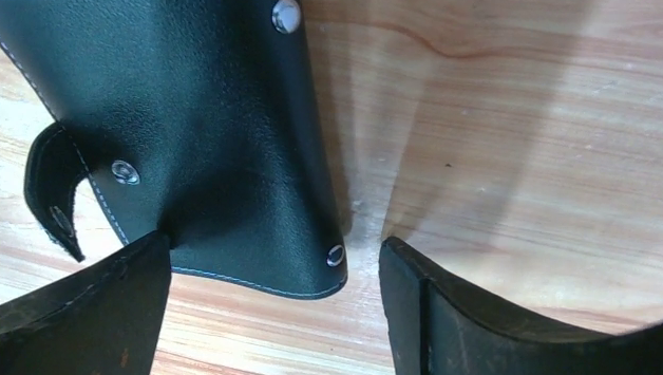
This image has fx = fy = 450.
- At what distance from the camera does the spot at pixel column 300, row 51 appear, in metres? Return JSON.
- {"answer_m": 0.096}
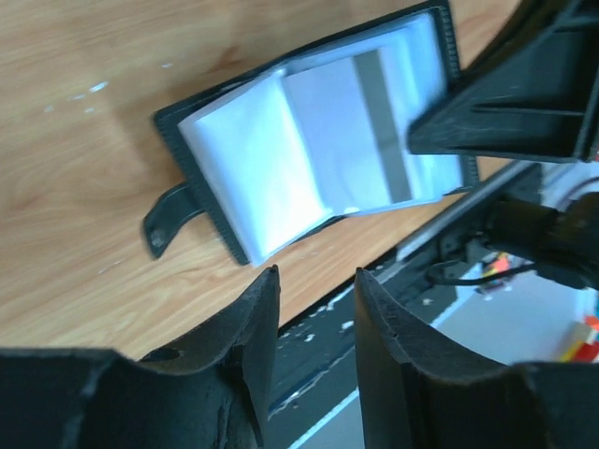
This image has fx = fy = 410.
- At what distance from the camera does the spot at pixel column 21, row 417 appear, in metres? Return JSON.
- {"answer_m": 0.032}
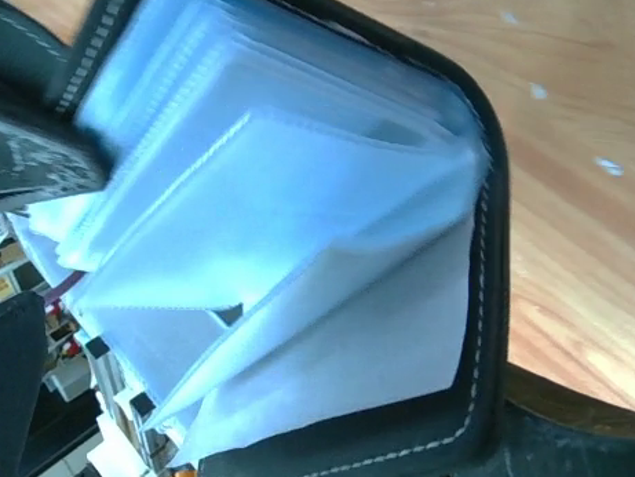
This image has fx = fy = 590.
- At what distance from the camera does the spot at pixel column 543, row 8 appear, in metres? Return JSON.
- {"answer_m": 0.155}
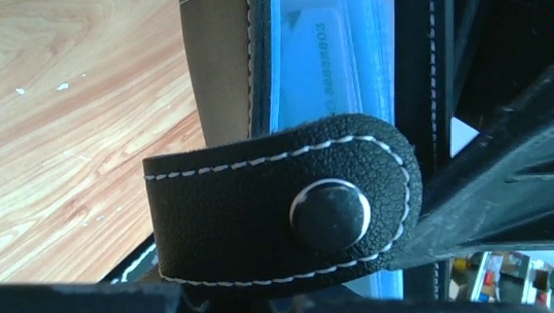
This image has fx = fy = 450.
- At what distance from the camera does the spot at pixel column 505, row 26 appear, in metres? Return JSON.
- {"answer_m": 0.154}
